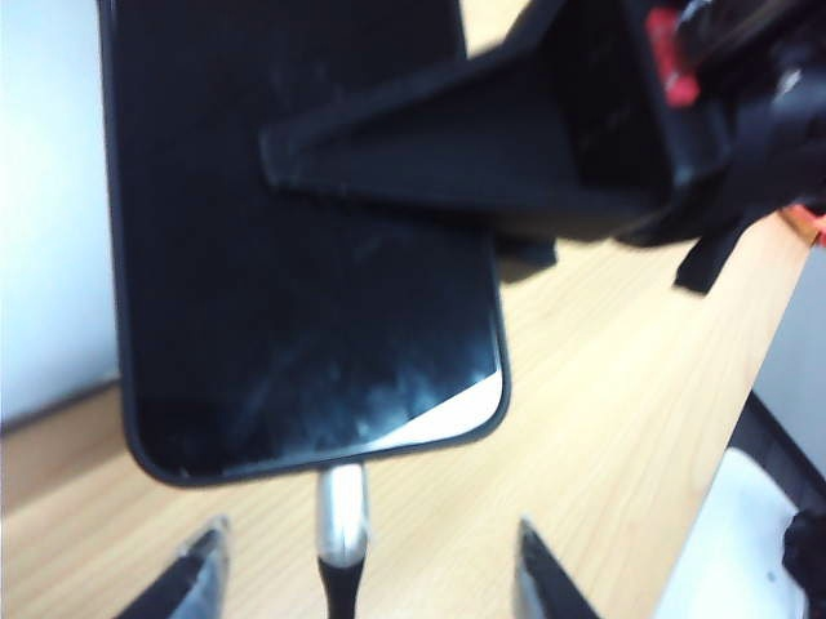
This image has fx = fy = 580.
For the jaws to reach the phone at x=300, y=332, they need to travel 16 millimeters left, 19 millimeters up and 35 millimeters forward.
